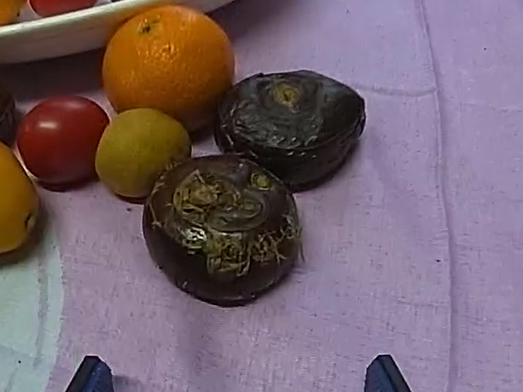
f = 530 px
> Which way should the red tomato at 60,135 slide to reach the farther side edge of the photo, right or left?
right
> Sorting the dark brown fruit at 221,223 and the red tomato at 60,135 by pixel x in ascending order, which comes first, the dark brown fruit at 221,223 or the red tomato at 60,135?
the red tomato
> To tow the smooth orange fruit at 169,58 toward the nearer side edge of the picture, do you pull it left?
yes
